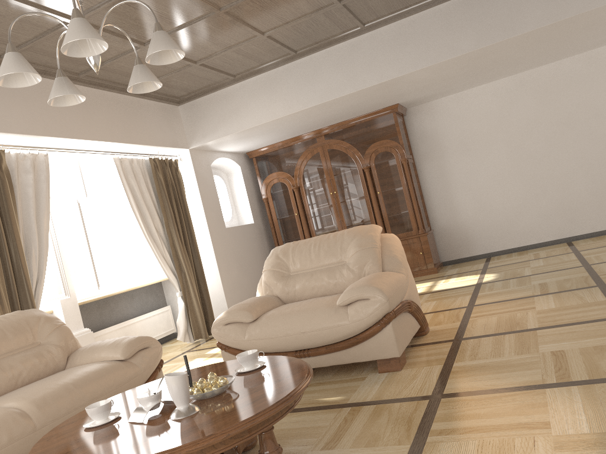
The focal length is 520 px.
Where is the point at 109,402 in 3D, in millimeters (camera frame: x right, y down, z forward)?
(-798, 725, 2169)

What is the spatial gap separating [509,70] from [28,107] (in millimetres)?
5437

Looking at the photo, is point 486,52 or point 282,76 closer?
point 486,52

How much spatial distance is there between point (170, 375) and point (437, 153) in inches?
239

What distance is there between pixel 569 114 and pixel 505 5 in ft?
7.56

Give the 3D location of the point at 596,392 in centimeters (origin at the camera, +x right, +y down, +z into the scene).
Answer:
(125, 70, 223)

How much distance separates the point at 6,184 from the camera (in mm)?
4213

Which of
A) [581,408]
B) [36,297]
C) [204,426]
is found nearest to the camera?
[204,426]

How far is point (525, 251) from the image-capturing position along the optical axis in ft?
22.7

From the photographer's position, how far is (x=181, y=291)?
5.99 meters

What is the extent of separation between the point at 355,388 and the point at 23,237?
3.10 metres

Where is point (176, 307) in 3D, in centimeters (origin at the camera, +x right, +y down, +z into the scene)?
(-166, 105, 685)

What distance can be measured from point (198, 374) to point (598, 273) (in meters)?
3.61

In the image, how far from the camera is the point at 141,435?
186 centimetres

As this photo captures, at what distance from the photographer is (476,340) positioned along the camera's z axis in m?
3.43

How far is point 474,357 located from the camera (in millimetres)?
3088

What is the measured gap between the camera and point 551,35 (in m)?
5.35

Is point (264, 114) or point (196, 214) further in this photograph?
point (196, 214)

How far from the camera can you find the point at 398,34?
5.47m

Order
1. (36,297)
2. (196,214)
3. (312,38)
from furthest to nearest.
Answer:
(196,214)
(312,38)
(36,297)

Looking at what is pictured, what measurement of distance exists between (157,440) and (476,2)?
196 inches

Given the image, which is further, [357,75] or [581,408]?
[357,75]

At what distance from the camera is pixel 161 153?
6430 mm
